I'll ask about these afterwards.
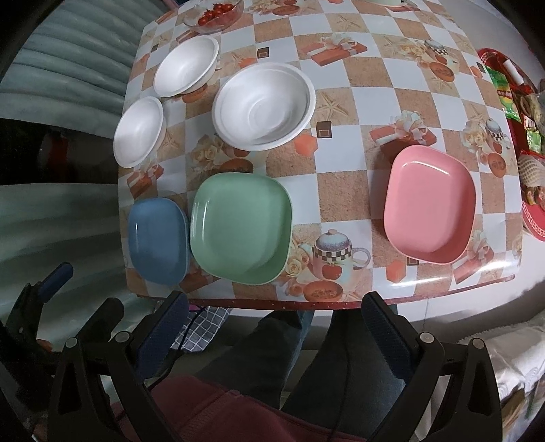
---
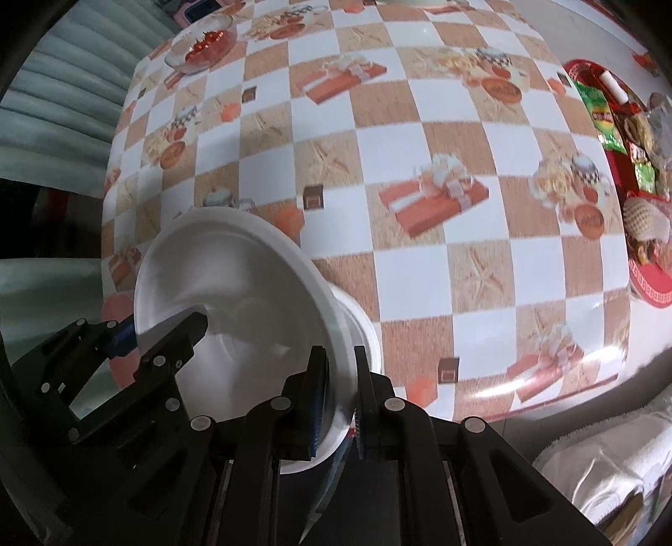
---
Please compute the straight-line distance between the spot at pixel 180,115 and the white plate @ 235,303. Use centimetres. 31.7 centimeters.
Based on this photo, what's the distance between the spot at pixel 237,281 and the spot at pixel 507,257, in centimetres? 21.0 centimeters.
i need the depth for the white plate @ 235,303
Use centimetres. 14.3 centimeters.
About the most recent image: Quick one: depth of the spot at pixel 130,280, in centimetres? 28.3 centimeters.
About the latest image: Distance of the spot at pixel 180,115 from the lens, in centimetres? 25.3 centimeters.
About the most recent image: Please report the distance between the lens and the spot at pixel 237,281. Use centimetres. 13.9 centimeters.
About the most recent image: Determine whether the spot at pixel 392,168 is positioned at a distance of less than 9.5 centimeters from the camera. No.
